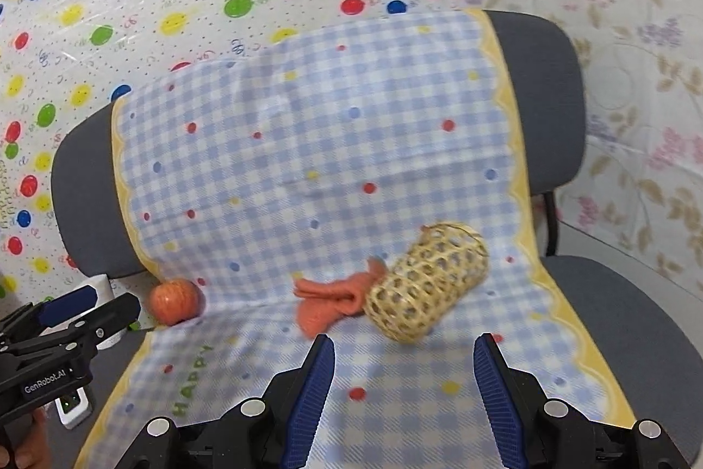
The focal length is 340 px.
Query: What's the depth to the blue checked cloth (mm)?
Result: That's 383 millimeters.
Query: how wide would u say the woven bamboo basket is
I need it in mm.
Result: Around 76 millimeters, I'd say.
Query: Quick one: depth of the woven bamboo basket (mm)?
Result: Close to 350 millimeters.
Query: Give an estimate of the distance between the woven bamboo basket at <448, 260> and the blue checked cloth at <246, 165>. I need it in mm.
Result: Somewhere around 277 millimeters.
